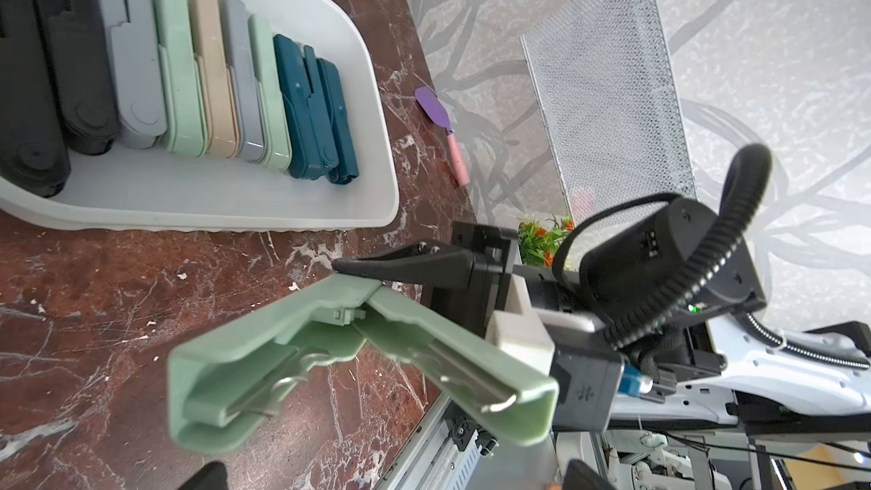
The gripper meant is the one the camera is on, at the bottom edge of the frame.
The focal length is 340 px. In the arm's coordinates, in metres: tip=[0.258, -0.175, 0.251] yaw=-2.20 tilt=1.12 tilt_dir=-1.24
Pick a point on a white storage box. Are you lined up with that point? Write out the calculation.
White storage box: pixel (154, 190)
Spot straight below the gripper: (141, 445)
Gap right in the image: about -0.032 m, after correcting for the viewing angle (in raw pixels, the point is right of the landing spot)
Gap up in the image: about 0.180 m
Image right, in the arm's axes = (cos(yaw), sin(yaw)) = (cos(-2.20), sin(-2.20)) = (-0.589, -0.808)
Image up, in the arm's axes = (-sin(yaw), cos(yaw)) = (0.808, -0.589)
Move = gap right * image right + gap up * image up = -0.032 * (-0.589, -0.808) + 0.180 * (0.808, -0.589) = (0.164, -0.080) m
Goal = tip + move = (0.258, -0.175) + (0.164, -0.080) = (0.422, -0.255) m
Distance to move = sqrt(0.164^2 + (-0.080)^2) = 0.182 m
Lined up (within 0.02 m)? 0.182 >= 0.02, so no
